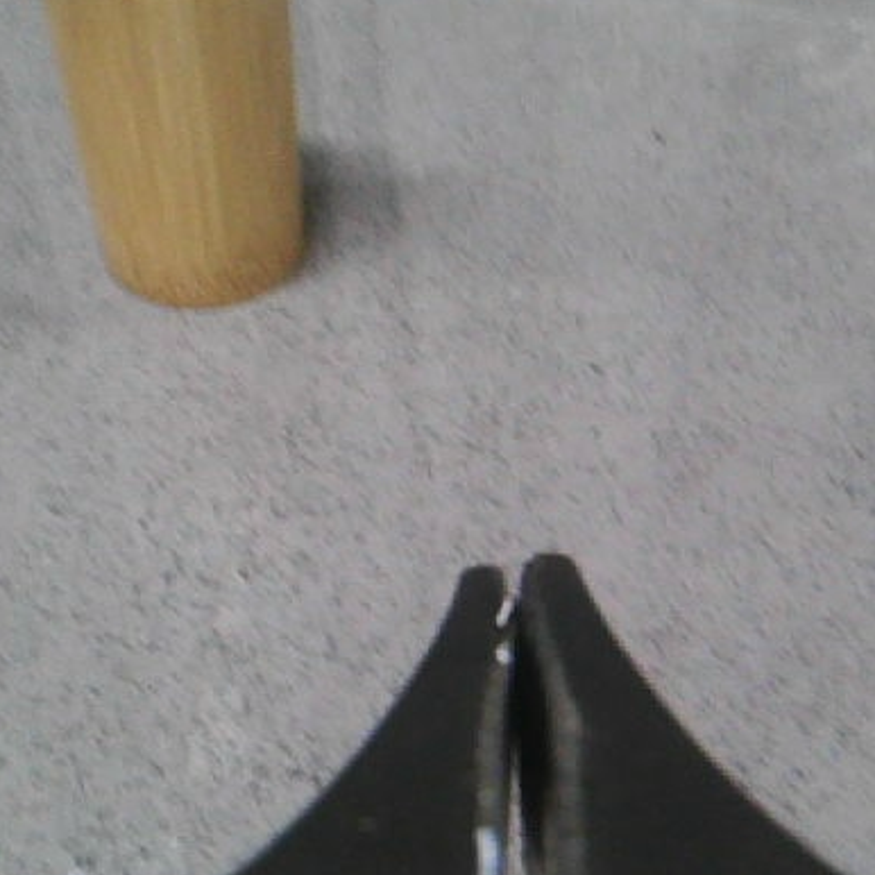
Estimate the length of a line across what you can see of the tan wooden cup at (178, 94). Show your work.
Physical size ≈ 7.5 cm
Opposite edges: (68, 101), (292, 87)
Size in the image = sqrt((292 - 68)^2 + (101 - 87)^2) = 224 px
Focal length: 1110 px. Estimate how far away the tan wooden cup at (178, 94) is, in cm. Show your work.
Depth = focal length * physical size / size in the image = 1110 * 7.5 / 224 = 37.2 cm
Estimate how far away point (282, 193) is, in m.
0.419
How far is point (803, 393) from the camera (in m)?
0.420
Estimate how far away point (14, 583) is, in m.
0.330
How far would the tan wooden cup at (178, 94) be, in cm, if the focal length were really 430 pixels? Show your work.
Depth = focal length * physical size / size in the image = 430 * 7.5 / 224 = 14.4 cm
